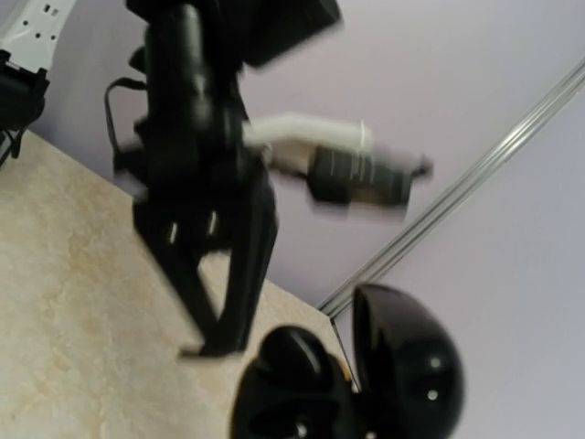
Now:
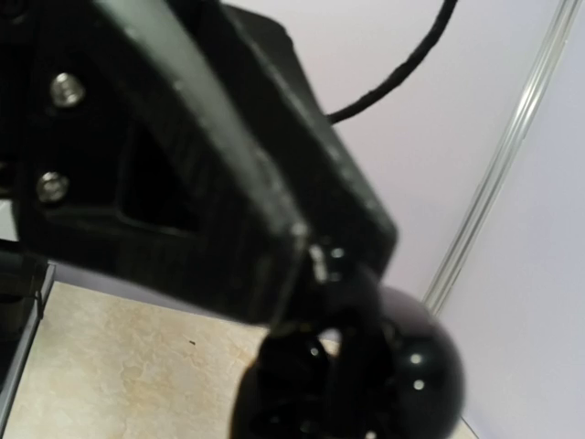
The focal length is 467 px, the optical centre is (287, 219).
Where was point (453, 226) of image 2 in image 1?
[411, 216]
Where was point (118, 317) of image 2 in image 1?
[78, 185]
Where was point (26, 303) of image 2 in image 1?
[1, 138]
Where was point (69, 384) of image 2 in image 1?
[17, 231]
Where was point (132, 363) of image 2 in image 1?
[82, 232]
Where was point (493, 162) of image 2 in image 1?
[469, 173]
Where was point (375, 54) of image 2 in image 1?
[407, 32]
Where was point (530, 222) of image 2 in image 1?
[482, 239]
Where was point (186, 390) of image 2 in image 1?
[125, 274]
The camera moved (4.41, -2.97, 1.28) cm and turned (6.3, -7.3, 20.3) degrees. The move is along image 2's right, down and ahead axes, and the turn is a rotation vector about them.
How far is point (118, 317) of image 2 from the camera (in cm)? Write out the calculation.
In image 1: (78, 185)
Lens distortion: too large to triangulate
Depth by eye ≈ 67.3 cm
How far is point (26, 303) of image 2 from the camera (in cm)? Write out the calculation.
In image 1: (1, 138)
Lens distortion: too large to triangulate
Depth by eye ≈ 52.8 cm
